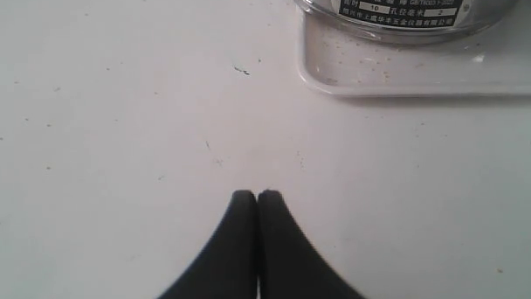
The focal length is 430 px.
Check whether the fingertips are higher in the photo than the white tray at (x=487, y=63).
no

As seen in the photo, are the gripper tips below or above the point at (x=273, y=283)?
above

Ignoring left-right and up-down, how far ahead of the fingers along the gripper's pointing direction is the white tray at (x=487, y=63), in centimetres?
18.8

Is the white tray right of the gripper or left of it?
right

